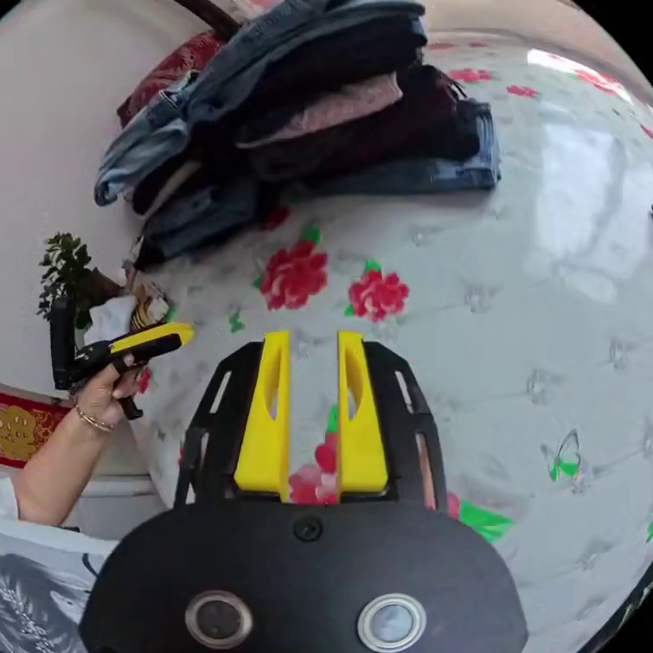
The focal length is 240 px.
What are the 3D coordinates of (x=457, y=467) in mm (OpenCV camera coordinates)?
(122, 124, 182)

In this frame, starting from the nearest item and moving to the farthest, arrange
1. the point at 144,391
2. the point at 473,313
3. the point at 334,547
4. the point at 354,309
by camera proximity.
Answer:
the point at 334,547, the point at 473,313, the point at 354,309, the point at 144,391

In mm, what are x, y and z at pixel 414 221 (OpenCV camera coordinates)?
(118, -138, 298)

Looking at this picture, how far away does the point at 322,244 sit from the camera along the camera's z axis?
0.361m

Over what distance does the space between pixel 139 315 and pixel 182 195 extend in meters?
0.340

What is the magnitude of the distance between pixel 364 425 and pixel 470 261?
0.252m

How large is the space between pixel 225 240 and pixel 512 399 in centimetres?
58.4

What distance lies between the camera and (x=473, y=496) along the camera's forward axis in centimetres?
16.4

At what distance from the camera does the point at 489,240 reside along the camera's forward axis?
9.51 inches

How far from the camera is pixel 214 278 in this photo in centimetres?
47.7

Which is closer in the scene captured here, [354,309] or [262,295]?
[354,309]

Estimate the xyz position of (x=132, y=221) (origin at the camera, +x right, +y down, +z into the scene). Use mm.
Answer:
(-991, -569, 949)

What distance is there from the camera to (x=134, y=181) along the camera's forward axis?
1.042 ft

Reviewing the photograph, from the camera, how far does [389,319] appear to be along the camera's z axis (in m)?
0.269

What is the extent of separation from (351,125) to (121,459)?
2.232 meters

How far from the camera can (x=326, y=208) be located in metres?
0.387

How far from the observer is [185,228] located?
0.440m

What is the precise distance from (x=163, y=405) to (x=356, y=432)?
521 millimetres

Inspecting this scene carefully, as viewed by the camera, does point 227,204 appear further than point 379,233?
Yes

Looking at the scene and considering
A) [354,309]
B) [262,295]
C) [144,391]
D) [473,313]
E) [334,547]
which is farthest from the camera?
[144,391]

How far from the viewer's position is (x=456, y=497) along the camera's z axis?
170 mm

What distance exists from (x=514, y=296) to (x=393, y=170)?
23.3 cm

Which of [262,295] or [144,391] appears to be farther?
[144,391]
